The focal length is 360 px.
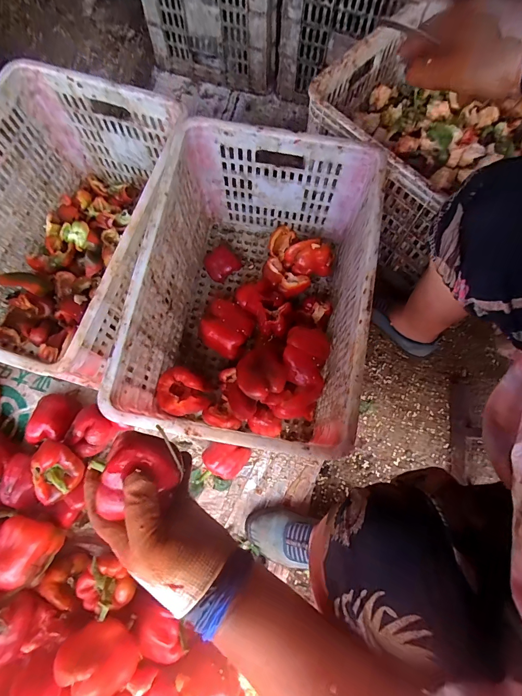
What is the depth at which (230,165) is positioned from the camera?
0.685 m

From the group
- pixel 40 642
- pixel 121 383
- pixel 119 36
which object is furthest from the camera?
pixel 119 36

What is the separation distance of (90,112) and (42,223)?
0.266 meters

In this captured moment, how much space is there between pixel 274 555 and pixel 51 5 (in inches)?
62.60

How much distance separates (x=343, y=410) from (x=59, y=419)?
0.539 metres

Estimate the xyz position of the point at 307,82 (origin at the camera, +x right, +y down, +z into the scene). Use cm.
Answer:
(11.8, -67.8, 91.4)

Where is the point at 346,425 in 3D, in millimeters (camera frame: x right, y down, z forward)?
(114, 103, 478)

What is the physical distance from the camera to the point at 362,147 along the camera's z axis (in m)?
0.590

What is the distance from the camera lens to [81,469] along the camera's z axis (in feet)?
2.033

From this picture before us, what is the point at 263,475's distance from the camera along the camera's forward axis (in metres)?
0.732

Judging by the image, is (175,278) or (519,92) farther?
(175,278)

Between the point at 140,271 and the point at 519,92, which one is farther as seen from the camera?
the point at 140,271

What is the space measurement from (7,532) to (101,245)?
0.570m

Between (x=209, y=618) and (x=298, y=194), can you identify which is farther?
(x=298, y=194)

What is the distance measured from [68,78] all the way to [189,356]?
1.817 ft

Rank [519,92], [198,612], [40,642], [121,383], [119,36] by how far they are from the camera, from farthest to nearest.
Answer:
[119,36], [40,642], [121,383], [519,92], [198,612]

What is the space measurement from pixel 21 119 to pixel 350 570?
2.996 feet

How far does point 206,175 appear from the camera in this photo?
722 mm

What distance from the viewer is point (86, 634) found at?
0.549m

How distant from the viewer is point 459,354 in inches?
31.38

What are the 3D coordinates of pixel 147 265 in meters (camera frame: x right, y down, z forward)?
(-0.171, -0.124, 0.541)

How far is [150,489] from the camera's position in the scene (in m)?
0.294

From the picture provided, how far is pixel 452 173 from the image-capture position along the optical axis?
635 millimetres
